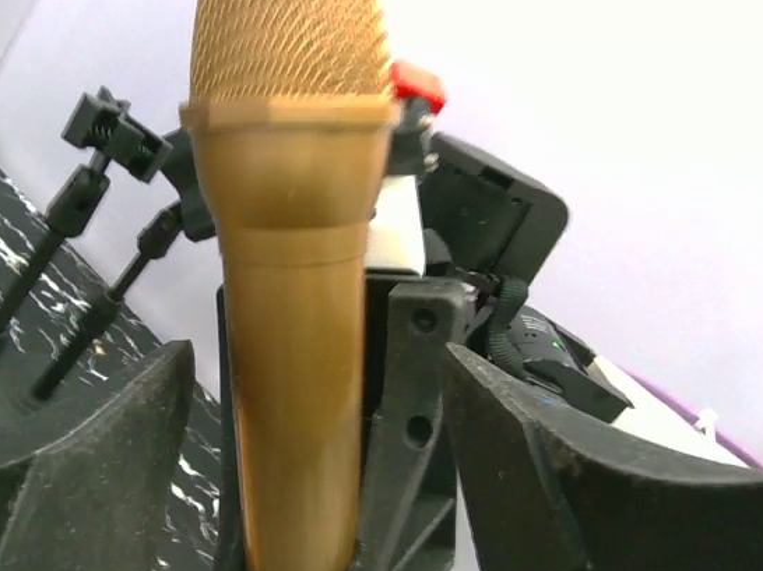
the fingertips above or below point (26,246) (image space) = Below.
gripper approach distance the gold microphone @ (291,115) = 1 centimeter.
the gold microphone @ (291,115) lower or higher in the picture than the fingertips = Higher.
